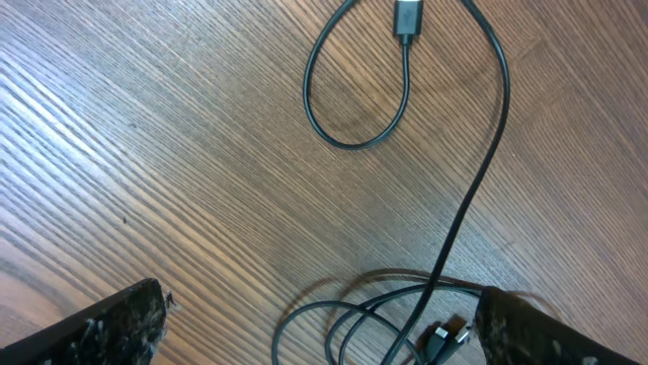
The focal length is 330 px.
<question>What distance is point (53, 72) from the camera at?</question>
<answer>18.0 centimeters, roughly.</answer>
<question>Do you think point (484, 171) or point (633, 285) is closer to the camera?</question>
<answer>The nearer one is point (484, 171).</answer>
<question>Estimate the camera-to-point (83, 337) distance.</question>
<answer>Its depth is about 6.4 centimeters.</answer>
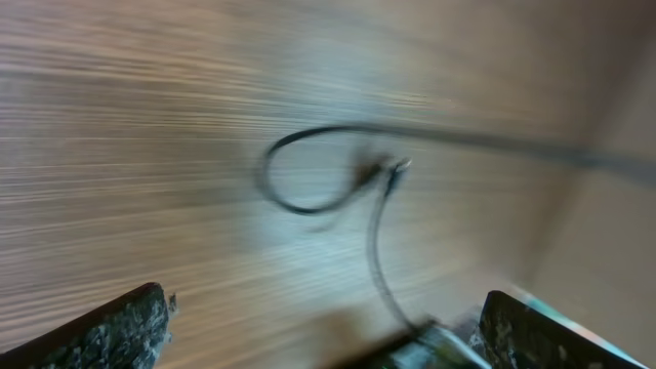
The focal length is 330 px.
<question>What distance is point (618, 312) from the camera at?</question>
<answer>67.4 centimeters, roughly.</answer>
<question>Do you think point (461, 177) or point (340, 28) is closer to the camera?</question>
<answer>The nearer one is point (340, 28).</answer>
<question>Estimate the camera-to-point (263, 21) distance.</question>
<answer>Its depth is about 19.2 centimeters.</answer>
